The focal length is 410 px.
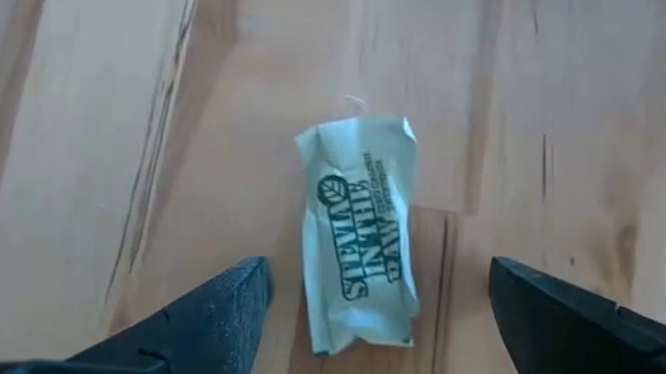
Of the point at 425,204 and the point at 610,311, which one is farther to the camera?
the point at 425,204

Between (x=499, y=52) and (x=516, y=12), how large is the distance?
0.045 ft

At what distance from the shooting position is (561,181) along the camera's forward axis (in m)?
0.11

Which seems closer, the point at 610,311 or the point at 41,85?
the point at 610,311

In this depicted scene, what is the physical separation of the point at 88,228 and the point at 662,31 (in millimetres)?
172

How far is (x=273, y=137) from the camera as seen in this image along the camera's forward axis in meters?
0.12

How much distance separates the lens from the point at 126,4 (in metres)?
0.12

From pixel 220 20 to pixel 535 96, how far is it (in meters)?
0.09

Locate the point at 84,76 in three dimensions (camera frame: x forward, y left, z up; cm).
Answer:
(12.1, 7.2, 3.2)

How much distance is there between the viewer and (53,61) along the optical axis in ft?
0.40

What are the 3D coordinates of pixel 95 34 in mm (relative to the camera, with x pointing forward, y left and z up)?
(123, 69, 44)

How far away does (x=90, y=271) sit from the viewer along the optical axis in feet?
0.37

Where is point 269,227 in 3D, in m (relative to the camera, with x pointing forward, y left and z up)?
(0.113, 0.017, -0.011)

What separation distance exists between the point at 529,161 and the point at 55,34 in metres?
0.14

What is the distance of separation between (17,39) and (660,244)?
0.19 meters

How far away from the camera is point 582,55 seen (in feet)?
0.38

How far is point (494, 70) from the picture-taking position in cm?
11.7

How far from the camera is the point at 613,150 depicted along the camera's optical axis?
0.11 meters

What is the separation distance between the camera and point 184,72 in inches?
4.74

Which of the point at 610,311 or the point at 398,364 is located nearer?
the point at 610,311
